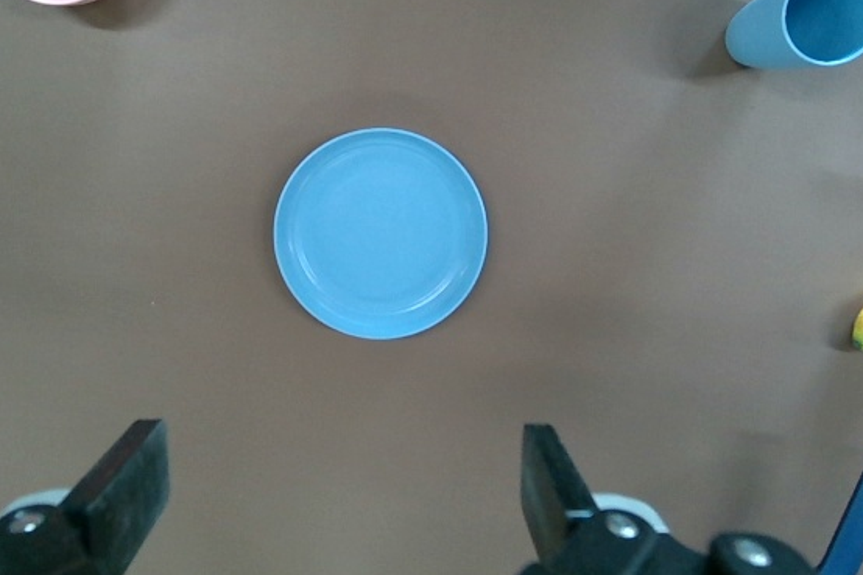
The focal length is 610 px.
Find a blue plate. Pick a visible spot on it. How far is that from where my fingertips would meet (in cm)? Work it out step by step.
Where the fingertips would meet: pixel (350, 438), depth ≈ 16.4 cm
Blue plate: pixel (380, 215), depth ≈ 57.8 cm
Ahead = object depth - fingertip depth = 57.8 - 16.4 = 41.4 cm
Right of the fingertips ≈ 0.2 cm
Down from the fingertips ≈ -6.3 cm
Distance = sqrt(ahead^2 + right^2 + down^2) = sqrt(41.4^2 + 0.2^2 + (-6.3)^2) = 41.9 cm
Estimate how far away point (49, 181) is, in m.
0.578
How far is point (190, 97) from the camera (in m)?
0.568
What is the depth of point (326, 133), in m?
0.572
